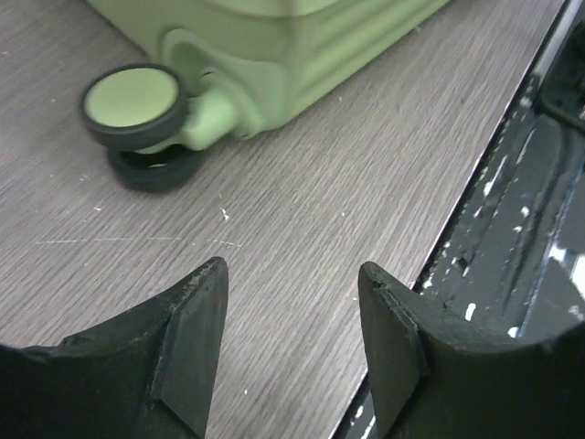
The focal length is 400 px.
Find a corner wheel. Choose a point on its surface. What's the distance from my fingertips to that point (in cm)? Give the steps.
Where the fingertips would meet: at (292, 269), depth: about 14.9 cm
Corner wheel: at (132, 110), depth: about 19.5 cm
Ahead = object depth - fingertip depth = 19.5 - 14.9 = 4.6 cm
Right of the fingertips: about -8.0 cm
Down from the fingertips: about -7.3 cm
Straight-line distance = sqrt(ahead^2 + right^2 + down^2) = sqrt(4.6^2 + (-8.0)^2 + (-7.3)^2) = 11.8 cm
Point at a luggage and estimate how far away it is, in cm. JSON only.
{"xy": [251, 57], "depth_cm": 18.3}
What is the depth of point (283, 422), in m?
0.192
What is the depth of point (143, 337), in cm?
7.5
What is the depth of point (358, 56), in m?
0.270
